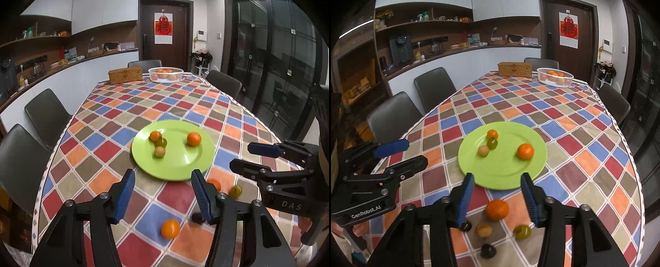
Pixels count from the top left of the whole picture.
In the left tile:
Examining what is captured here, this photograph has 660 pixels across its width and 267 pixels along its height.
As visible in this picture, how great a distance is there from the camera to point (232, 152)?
0.333 meters

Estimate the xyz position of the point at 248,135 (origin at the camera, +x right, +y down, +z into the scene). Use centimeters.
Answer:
(31.8, -1.6, 39.2)

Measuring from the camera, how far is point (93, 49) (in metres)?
1.410

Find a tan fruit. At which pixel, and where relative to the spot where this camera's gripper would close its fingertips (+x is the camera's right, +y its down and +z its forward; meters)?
(159, 152), offset (-0.008, -0.005, 0.173)

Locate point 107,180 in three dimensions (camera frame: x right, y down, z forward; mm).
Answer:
(-130, 96, 265)

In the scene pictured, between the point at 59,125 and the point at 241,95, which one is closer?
the point at 59,125

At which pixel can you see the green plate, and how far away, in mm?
[174,164], 299 mm

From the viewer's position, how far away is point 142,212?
0.214 meters

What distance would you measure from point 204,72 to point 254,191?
2187 mm

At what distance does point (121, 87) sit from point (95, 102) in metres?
0.230

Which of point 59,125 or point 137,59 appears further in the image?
point 137,59

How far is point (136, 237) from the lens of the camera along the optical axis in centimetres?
17.5

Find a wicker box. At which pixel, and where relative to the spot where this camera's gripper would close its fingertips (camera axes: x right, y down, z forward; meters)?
(125, 74), offset (-0.274, -0.513, 0.680)

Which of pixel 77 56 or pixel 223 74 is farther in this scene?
pixel 77 56

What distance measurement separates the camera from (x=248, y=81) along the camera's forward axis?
51.19 inches

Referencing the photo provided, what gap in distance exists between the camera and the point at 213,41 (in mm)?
1524

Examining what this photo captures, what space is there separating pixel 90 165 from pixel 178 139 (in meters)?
0.262

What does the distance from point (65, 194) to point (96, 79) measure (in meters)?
1.904

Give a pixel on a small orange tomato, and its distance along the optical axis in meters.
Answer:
(155, 136), 0.341 meters

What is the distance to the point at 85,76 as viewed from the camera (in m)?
1.492

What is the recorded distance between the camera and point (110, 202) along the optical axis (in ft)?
0.247
